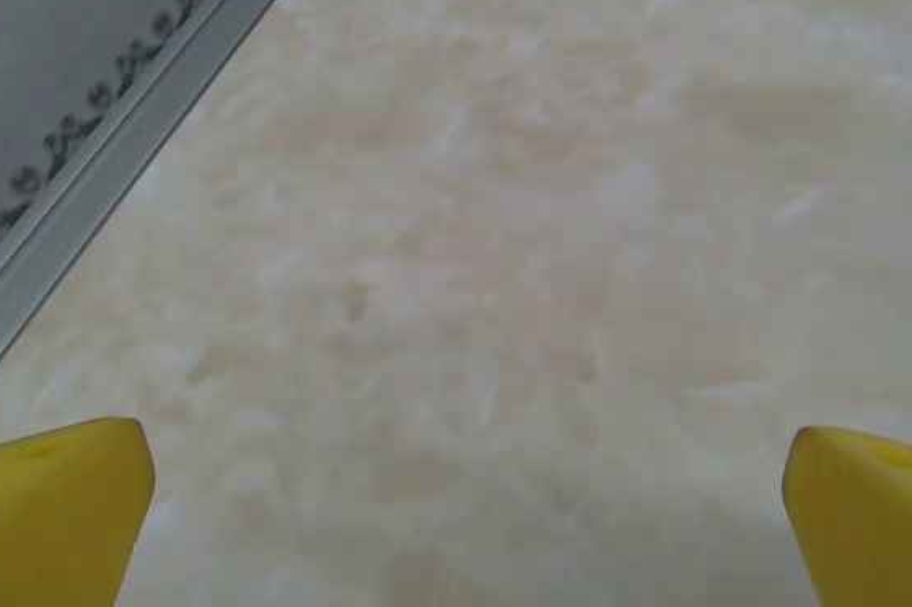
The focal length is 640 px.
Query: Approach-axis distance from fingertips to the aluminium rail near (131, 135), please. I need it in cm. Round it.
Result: 22 cm
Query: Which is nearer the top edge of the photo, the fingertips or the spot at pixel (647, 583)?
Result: the fingertips
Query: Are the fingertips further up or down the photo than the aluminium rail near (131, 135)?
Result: down
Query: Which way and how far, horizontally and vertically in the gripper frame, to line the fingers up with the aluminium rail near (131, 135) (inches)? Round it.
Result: 6 in left, 1 in down
